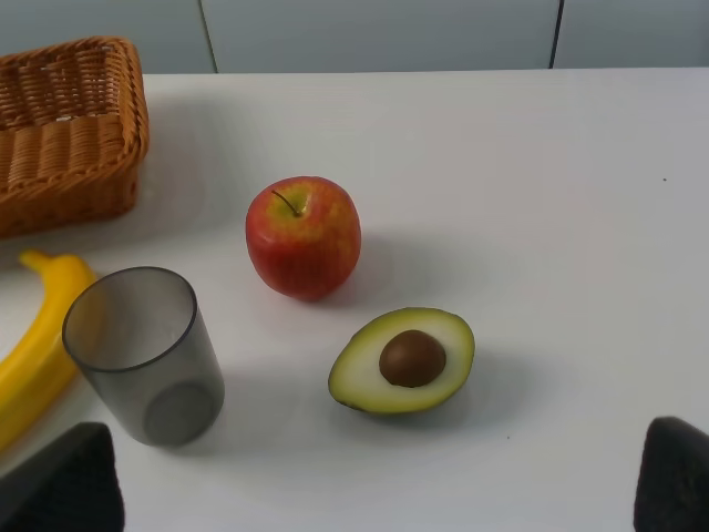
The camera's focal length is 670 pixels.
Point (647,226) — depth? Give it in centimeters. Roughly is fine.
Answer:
Point (647,226) sits about 52 centimeters away.
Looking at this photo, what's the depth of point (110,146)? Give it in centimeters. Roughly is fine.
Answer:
I'd estimate 60 centimeters.
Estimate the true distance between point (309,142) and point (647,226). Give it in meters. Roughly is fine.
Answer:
That's roughly 0.29 meters.
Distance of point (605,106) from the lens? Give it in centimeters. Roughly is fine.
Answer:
I'd say 62 centimeters.
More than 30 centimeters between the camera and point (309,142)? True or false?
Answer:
true
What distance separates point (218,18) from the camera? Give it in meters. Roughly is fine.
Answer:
About 0.76 meters from the camera.
